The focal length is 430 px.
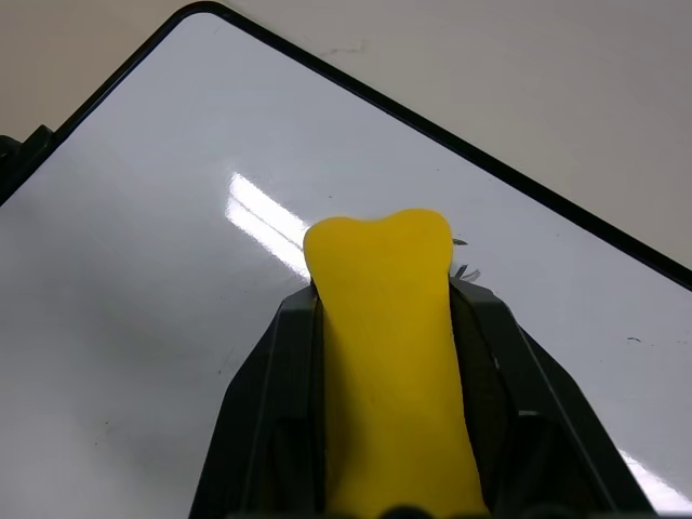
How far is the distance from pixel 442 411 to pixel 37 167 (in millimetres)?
136

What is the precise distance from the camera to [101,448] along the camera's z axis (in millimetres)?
103

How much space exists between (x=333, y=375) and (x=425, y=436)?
2.1cm

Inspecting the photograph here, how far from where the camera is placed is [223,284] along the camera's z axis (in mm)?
114

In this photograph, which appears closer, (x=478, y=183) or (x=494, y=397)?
(x=494, y=397)

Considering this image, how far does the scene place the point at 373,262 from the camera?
0.10m

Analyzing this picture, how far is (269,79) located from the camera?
13.1 cm

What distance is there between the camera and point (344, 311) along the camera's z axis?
3.51 inches

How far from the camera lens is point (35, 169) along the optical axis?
5.11 inches

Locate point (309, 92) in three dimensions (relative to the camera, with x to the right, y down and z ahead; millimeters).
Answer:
(-9, -50, 128)

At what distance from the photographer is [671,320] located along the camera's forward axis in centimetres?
9.9

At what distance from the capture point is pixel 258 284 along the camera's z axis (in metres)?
0.11

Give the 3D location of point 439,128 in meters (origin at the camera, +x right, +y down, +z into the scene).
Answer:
(0.028, -0.037, 0.121)

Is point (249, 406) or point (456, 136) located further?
point (456, 136)

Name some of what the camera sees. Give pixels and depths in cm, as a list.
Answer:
- eraser [381,336]: 8.6 cm

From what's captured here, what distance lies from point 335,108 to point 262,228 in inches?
1.65

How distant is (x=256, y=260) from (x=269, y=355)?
1.91 inches
